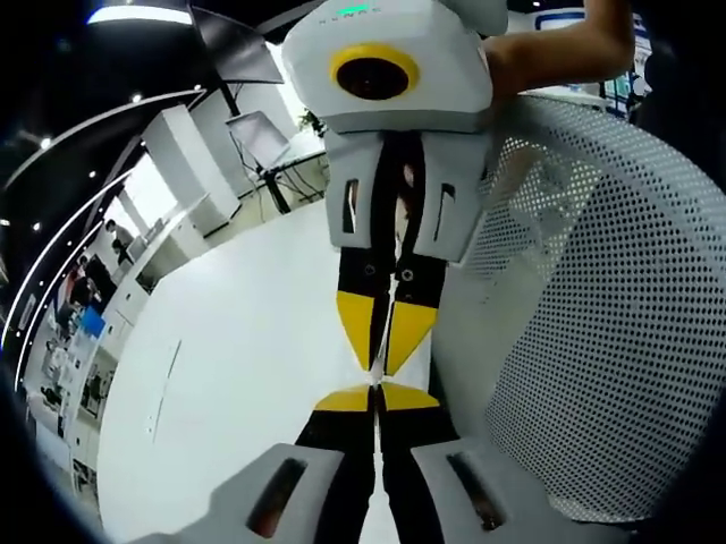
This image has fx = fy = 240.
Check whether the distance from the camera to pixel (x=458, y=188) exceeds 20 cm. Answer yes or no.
no
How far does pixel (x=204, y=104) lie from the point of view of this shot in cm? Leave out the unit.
304.8
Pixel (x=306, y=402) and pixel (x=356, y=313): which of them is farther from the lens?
pixel (x=306, y=402)
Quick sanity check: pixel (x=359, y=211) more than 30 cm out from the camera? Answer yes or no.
no
